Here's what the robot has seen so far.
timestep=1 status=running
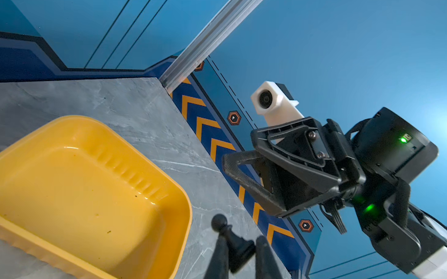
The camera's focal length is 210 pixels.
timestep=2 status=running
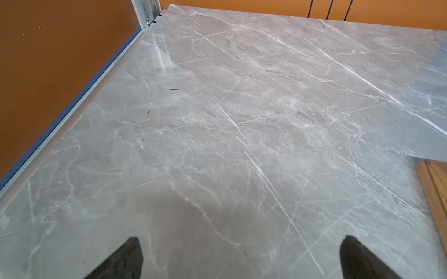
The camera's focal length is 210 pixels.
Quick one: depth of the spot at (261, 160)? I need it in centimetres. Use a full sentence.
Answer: In this image, the depth of the spot at (261, 160) is roughly 21.1 centimetres.
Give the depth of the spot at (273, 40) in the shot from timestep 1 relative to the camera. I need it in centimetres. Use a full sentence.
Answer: The depth of the spot at (273, 40) in the shot from timestep 1 is 54.7 centimetres.
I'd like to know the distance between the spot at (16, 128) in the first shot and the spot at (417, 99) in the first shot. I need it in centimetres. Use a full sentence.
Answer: The segment joining the spot at (16, 128) in the first shot and the spot at (417, 99) in the first shot has a length of 77.7 centimetres.
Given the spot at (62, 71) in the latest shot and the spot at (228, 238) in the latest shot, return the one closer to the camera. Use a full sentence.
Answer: From the camera's viewpoint, the closer of the spot at (62, 71) in the latest shot and the spot at (228, 238) in the latest shot is the spot at (228, 238) in the latest shot.
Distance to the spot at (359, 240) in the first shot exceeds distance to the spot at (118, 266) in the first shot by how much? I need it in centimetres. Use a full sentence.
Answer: The front-to-back separation from the spot at (118, 266) in the first shot back to the spot at (359, 240) in the first shot is 27.2 centimetres.
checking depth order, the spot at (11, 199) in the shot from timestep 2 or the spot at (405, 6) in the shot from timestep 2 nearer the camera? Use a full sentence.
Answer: Depth-wise, of the spot at (11, 199) in the shot from timestep 2 and the spot at (405, 6) in the shot from timestep 2, the nearer is the spot at (11, 199) in the shot from timestep 2.
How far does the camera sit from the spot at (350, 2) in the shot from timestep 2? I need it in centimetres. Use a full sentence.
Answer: The camera sees the spot at (350, 2) in the shot from timestep 2 at a depth of 36.5 centimetres.
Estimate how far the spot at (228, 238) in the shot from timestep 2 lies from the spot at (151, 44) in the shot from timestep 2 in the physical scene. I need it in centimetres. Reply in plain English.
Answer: Straight-line distance, the spot at (151, 44) in the shot from timestep 2 to the spot at (228, 238) in the shot from timestep 2: 30.7 centimetres.
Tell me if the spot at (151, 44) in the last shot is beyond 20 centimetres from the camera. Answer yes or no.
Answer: Yes
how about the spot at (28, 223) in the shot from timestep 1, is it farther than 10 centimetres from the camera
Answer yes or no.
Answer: Yes
